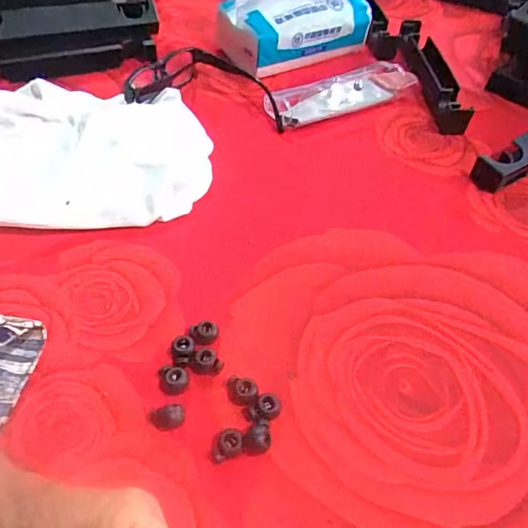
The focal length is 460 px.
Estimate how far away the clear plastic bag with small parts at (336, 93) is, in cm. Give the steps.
Endpoints: (279, 114), (414, 75)
Real span ≈ 14.7 cm
Span in pixels = √((414 − 279)² + (114 − 75)²) = 141 px
Distance = focal length × real span ÷ span in pixels = 460 × 14.7 ÷ 141 = 48.0 cm
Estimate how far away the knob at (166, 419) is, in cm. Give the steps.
Endpoints: (148, 417), (185, 417)
Real span ≈ 2.1 cm
Span in pixels = 185 − 148 = 37 px
Distance = focal length × real span ÷ span in pixels = 460 × 2.1 ÷ 37 = 26.1 cm
